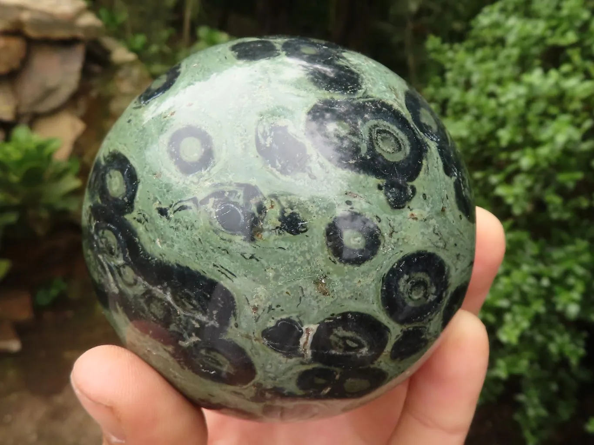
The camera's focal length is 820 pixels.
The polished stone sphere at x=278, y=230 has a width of 7.4 cm.
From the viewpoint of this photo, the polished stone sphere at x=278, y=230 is 14.8 cm away.
